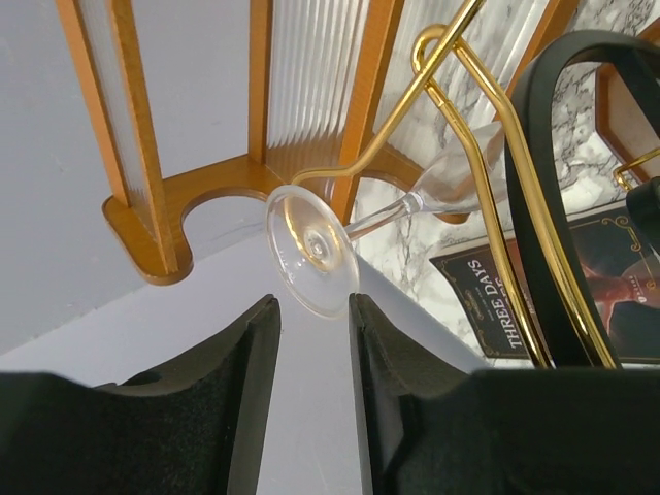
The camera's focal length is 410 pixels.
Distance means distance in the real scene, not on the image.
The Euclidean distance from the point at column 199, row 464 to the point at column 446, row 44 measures 11.3 cm.
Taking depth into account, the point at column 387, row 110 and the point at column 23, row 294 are 48.1 cm apart.
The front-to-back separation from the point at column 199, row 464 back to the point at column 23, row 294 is 41.5 cm.
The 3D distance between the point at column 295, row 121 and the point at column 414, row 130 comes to 15.6 cm.
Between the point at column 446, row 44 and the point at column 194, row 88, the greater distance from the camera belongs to the point at column 194, row 88.
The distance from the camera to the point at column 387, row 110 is 45.7 cm.
